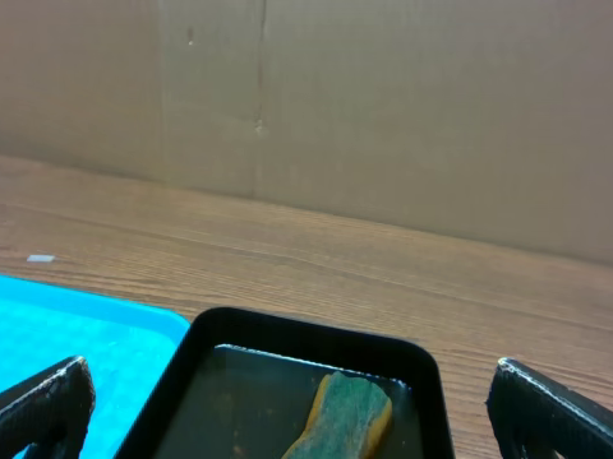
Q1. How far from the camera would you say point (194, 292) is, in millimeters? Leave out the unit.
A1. 424

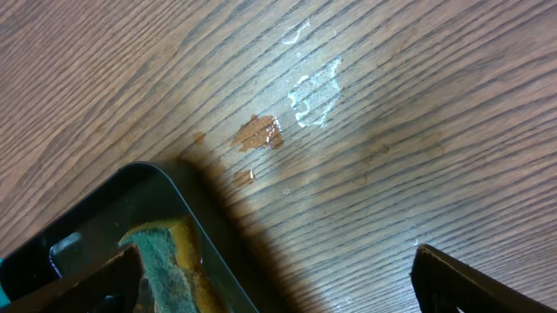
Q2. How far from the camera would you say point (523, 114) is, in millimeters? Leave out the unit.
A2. 160

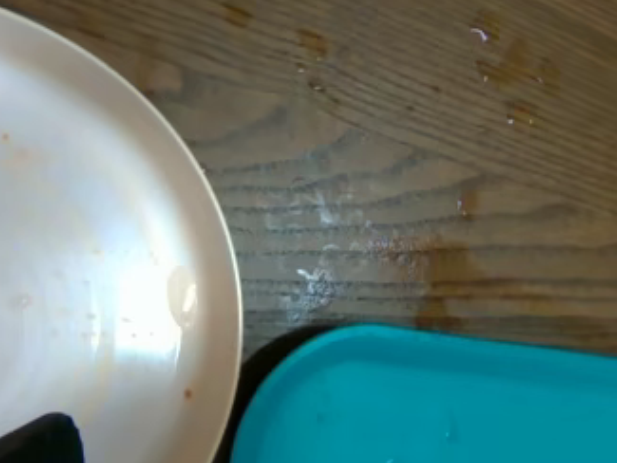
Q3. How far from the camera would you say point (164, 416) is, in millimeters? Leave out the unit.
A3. 203

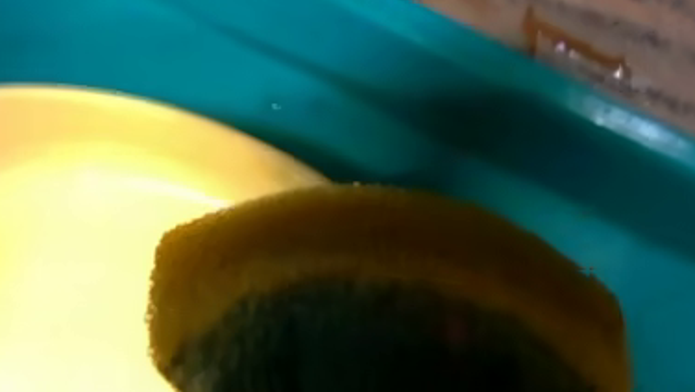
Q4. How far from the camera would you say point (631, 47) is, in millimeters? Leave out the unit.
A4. 103

